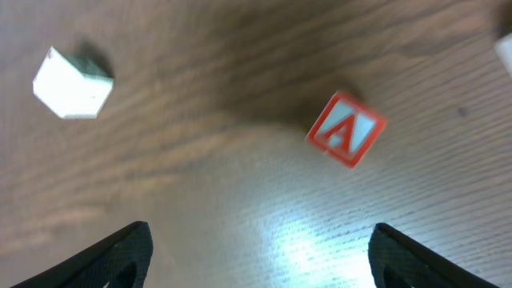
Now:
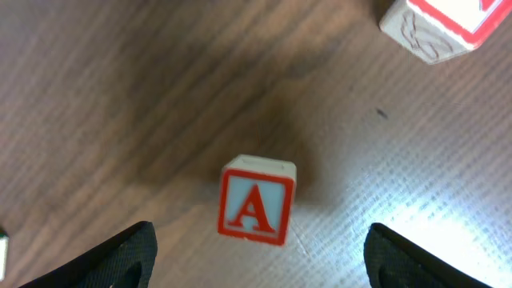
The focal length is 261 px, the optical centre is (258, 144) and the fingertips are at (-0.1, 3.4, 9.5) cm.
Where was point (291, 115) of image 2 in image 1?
[389, 82]
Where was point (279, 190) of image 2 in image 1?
[371, 125]
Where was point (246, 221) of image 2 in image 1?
[333, 139]
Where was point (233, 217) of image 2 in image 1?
[325, 131]
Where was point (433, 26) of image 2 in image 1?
out of view
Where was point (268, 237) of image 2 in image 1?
[344, 157]
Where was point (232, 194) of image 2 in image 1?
[333, 113]
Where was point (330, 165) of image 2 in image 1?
[401, 133]
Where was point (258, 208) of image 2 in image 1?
[348, 132]
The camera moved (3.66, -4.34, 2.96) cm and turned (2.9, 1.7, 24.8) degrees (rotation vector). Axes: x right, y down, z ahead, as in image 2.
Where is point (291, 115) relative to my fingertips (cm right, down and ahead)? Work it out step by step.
In image 1: (389, 82)
Lens distortion: small
Corrected for the turn = (389, 82) rotated by (-2.9, -1.7, -24.8) degrees = (344, 50)
Parallax in y = 50 - 115 = -65 px
Pixels from centre = 50 - 144 = -94 px
Depth = (focal length · move down - pixels from centre · move ahead) / parallax = (261 · (-4.34) - (-94) · 2.96) / (-65) = (-1132.74 - (-278.24)) / (-65) = -854.5 / (-65) = 13.1 cm
Right of the camera = (x - centre x) · depth / focal length = (291 - 258) · 13.1 / 261 = 1.7 cm
Down from the camera = (y - centre y) · depth / focal length = (115 - 144) · 13.1 / 261 = -1.5 cm
Offset = (right, down, depth) - fingertips = (1.7, -1.5, 13.1) - (-0.1, 3.4, 9.5) = (1.8, -4.9, 3.6) cm
Is that point where the fingertips would close? no
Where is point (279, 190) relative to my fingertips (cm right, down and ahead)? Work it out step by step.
In image 1: (371, 125)
Lens distortion: small
Corrected for the turn = (371, 125) rotated by (-2.9, -1.7, -24.8) degrees = (346, 95)
Parallax in y = 95 - 190 = -95 px
Pixels from centre = 95 - 144 = -49 px
Depth = (focal length · move down - pixels from centre · move ahead) / parallax = (261 · (-4.34) - (-49) · 2.96) / (-95) = (-1132.74 - (-145.04)) / (-95) = -987.7 / (-95) = 10.4 cm
Right of the camera = (x - centre x) · depth / focal length = (279 - 258) · 10.4 / 261 = 0.8 cm
Down from the camera = (y - centre y) · depth / focal length = (190 - 144) · 10.4 / 261 = 1.8 cm
Offset = (right, down, depth) - fingertips = (0.8, 1.8, 10.4) - (-0.1, 3.4, 9.5) = (0.9, -1.6, 0.9) cm
Is that point where the fingertips would close? maybe
